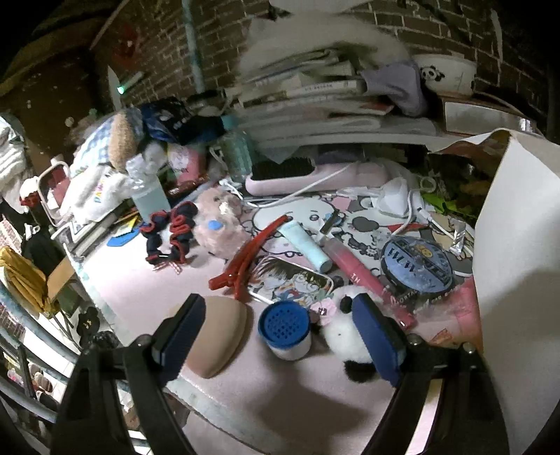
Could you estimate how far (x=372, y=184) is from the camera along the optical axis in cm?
24.5

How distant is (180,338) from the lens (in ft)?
0.249

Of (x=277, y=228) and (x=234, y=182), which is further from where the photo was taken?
(x=234, y=182)

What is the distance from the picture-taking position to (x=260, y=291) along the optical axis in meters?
0.159

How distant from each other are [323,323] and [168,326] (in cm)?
9.4

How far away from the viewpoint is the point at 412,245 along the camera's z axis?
0.525 ft

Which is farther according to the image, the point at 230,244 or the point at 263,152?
the point at 263,152

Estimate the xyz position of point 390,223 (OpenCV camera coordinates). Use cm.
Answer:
(12.2, -1.7, 21.5)

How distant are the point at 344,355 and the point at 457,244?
0.175 m

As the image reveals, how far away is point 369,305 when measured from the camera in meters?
0.094

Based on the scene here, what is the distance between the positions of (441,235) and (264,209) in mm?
211

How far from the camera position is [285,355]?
0.113 meters

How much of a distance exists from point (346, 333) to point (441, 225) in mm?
184

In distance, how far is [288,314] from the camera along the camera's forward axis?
0.122 metres

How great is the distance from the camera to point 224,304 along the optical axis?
148 mm

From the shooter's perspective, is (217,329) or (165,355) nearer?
(165,355)

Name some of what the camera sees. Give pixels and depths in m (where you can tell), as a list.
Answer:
- pink counter (147, 291)
- blue perforated lid (285, 324): 0.117 m
- fuzzy panda plush (347, 333): 0.113 m
- white paper bag (518, 245)
- pale tube (308, 247)
- red hair clip (245, 256): 0.187 m

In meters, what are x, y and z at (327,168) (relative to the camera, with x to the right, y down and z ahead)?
(0.061, -0.092, 0.264)
